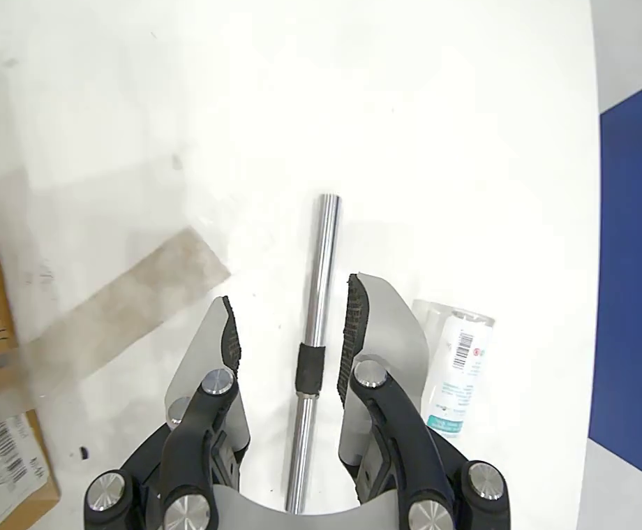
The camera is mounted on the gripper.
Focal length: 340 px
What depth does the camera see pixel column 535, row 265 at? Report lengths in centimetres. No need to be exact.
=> 23 cm, roughly.
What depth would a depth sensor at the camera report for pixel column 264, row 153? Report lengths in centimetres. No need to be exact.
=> Looks like 24 cm.
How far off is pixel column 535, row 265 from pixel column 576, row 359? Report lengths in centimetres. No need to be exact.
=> Just about 8 cm.
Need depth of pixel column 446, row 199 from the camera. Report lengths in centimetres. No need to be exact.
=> It's roughly 24 cm from the lens.
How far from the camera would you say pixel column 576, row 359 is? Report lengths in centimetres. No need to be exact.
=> Around 23 cm.
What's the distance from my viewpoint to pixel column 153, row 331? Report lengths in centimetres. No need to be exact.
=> The depth is 24 cm.
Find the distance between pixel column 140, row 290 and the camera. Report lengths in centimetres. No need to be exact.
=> Around 24 cm.
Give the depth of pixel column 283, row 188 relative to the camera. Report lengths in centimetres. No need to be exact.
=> About 24 cm.
